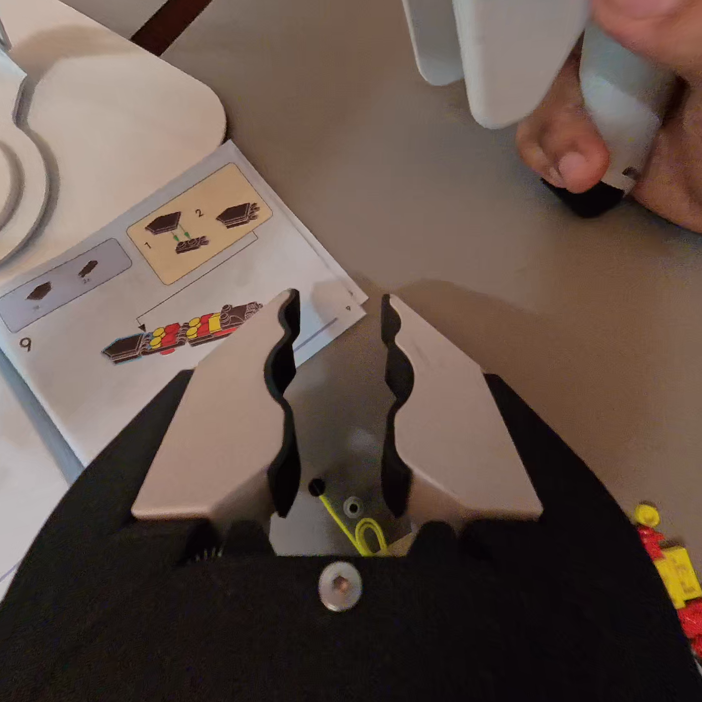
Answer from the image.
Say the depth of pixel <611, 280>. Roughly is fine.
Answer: 0.16 m
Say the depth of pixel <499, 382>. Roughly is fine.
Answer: 0.09 m
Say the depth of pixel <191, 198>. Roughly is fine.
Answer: 0.17 m
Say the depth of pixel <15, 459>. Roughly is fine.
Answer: 0.15 m
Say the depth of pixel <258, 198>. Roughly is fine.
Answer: 0.17 m
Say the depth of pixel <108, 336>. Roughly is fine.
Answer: 0.16 m
